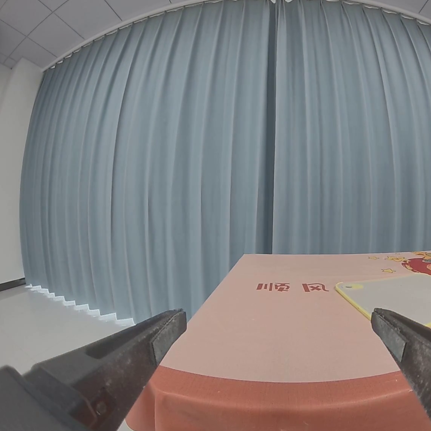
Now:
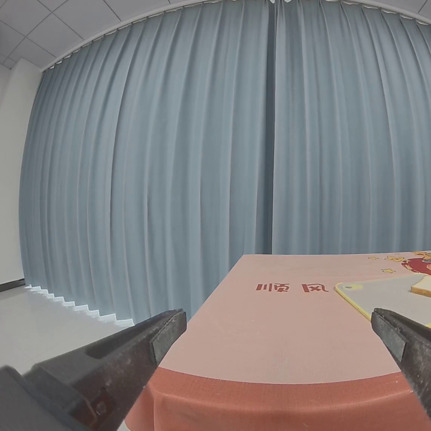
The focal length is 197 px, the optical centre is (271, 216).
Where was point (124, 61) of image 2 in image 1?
[124, 60]
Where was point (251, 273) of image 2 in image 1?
[252, 273]
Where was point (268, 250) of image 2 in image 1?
[269, 250]
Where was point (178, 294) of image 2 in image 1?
[178, 293]
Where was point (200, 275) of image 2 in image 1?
[201, 274]
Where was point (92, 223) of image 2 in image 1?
[93, 222]
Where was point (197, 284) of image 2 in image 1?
[198, 283]
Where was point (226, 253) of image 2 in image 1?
[227, 252]
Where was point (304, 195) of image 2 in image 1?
[305, 195]
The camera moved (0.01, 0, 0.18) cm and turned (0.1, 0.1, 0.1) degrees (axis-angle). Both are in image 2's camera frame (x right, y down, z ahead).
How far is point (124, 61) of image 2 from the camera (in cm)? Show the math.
Match in image 1: (124, 60)
Lens distortion: too large to triangulate
Depth by eye ~ 122.6 cm
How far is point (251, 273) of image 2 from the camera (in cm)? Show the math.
Match in image 1: (252, 273)
Lens distortion: small
Corrected for the turn = (252, 273) rotated by (-0.1, -0.1, -0.1) degrees = (252, 273)
Parallax in x = 252 - 251 = 1 px, too small to triangulate
Depth by eye ~ 48.0 cm
